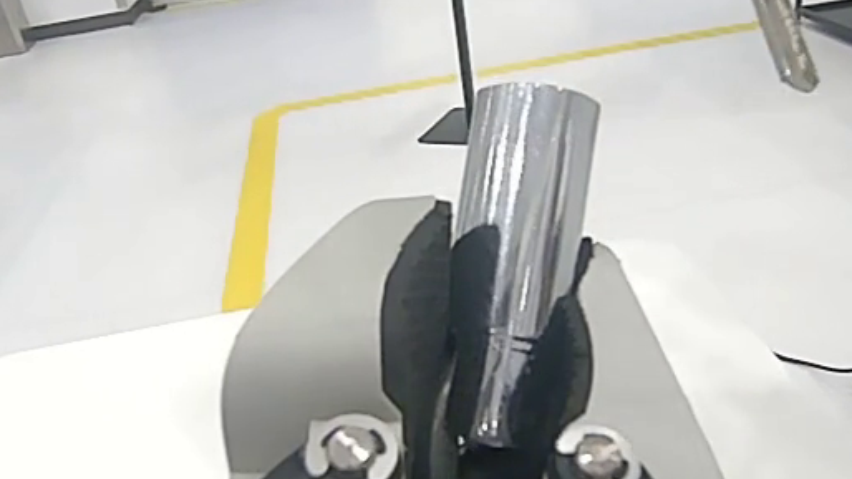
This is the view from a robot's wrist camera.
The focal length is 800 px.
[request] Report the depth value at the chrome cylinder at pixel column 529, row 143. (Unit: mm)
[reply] That's 108 mm.
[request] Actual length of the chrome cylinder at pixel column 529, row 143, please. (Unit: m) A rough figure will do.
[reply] Probably 0.05 m.
